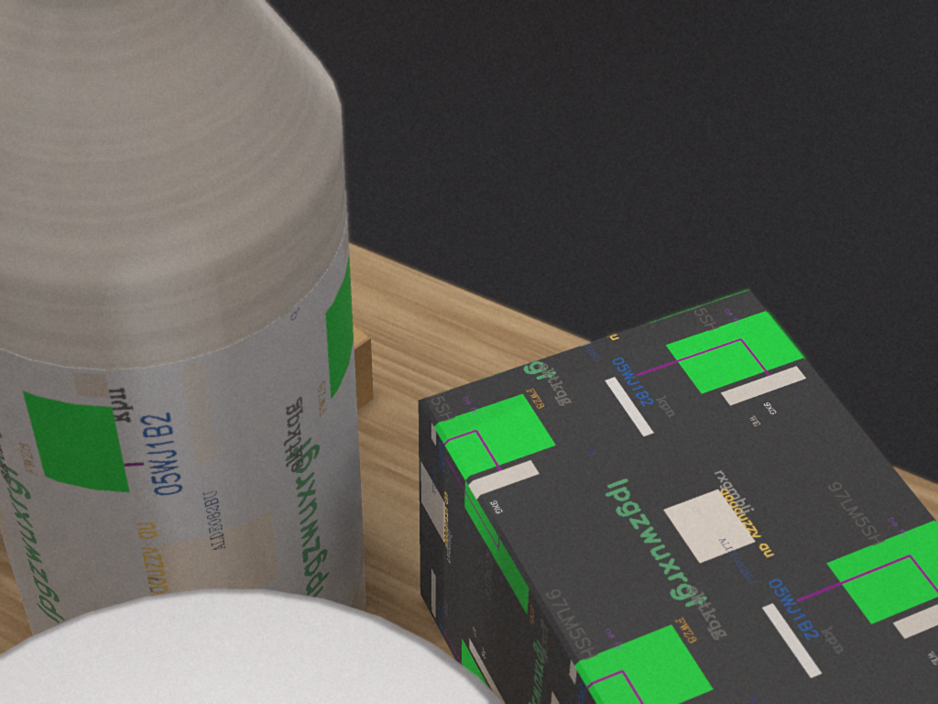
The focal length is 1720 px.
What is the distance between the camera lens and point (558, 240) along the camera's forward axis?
1339 millimetres

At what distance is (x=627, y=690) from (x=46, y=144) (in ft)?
0.390

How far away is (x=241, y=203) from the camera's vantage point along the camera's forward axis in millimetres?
241

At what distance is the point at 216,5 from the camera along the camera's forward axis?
0.237 metres

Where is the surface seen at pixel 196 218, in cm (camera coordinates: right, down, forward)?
(-3.8, -1.8, 23.8)

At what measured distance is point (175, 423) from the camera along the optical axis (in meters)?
0.260

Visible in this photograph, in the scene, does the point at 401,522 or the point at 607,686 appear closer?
the point at 607,686

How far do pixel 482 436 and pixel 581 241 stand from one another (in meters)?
1.047

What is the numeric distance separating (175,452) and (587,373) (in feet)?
0.267

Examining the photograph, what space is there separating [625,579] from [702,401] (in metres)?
0.042

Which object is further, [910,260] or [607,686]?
[910,260]

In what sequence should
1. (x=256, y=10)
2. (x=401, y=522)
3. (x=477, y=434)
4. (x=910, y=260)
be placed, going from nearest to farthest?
(x=256, y=10) → (x=477, y=434) → (x=401, y=522) → (x=910, y=260)

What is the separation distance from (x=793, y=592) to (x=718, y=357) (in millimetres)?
52

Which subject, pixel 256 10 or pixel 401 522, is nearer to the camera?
pixel 256 10

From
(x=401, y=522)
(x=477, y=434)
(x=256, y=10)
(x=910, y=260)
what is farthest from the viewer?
(x=910, y=260)

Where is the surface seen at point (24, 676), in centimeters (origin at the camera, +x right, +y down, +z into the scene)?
(-4.6, 3.3, 17.6)

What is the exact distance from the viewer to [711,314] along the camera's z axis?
0.321 metres

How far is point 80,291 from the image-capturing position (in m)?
0.238

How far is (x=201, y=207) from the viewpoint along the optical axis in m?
0.238

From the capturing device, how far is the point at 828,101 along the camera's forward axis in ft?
4.793

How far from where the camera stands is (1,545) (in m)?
0.358

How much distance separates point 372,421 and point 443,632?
0.196 feet

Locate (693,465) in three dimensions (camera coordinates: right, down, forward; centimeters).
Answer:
(3.9, 1.9, 29.6)
